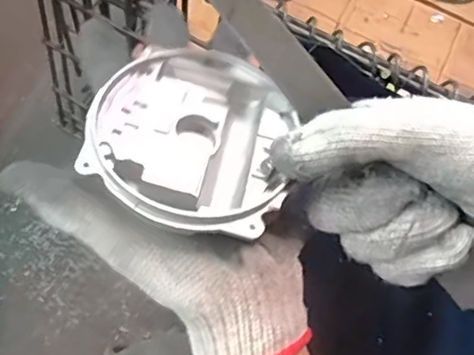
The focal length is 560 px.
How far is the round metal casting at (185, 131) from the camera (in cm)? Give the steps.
Opposite edges: (84, 134), (287, 185)
Real size ≈ 11.1 cm
Size in the image = √((287 - 84)² + (185 - 134)²) = 209 px
Depth = focal length × real size / size in the image = 560 × 11.1 / 209 = 29.7 cm
